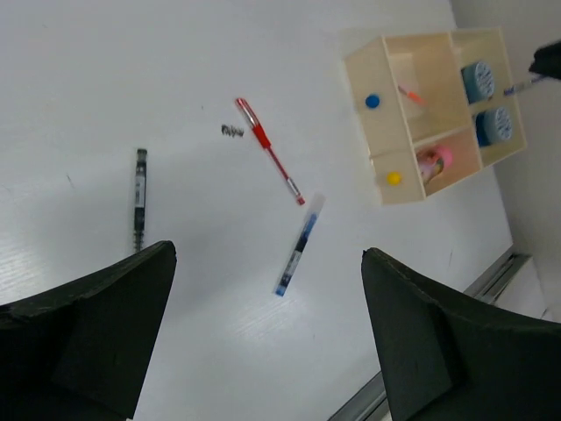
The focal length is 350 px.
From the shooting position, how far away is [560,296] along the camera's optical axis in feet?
2.459

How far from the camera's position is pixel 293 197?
17.16 inches

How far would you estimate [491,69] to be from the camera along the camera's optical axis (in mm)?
632

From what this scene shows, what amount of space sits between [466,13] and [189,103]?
0.647 meters

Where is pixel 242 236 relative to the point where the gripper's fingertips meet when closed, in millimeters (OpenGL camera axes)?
(-38, -9, -246)

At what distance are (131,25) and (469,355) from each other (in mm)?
399

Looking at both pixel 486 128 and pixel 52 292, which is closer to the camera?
pixel 52 292

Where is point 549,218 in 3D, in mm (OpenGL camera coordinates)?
(562, -11, -712)

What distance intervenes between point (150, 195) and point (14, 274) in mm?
129

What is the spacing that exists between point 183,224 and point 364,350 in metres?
0.312

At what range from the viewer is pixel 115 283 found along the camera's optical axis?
9.8 cm

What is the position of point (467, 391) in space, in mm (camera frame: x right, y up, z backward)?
(37, -35, -66)

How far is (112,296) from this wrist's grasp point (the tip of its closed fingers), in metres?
0.067

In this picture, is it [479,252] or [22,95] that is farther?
[479,252]

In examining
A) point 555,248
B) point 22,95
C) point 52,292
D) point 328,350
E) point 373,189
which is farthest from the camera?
point 555,248

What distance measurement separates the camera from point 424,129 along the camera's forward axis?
22.98 inches

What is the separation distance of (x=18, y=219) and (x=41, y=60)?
0.142 m

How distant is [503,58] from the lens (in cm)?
61.0

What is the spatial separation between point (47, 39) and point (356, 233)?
410mm

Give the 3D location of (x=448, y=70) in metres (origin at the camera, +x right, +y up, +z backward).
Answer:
(0.265, 0.226, -0.539)

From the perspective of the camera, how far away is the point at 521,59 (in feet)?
2.141

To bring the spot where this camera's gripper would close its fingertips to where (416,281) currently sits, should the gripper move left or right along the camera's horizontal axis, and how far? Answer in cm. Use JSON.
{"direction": "right", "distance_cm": 4.6}

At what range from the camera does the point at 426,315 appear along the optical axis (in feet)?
0.272

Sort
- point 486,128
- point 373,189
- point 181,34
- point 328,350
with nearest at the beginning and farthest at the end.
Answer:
point 181,34 < point 328,350 < point 373,189 < point 486,128

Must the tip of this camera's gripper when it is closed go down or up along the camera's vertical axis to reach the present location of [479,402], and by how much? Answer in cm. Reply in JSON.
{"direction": "down", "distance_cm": 2.0}

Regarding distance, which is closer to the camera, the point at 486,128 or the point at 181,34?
the point at 181,34

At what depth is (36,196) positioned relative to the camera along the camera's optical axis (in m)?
0.293
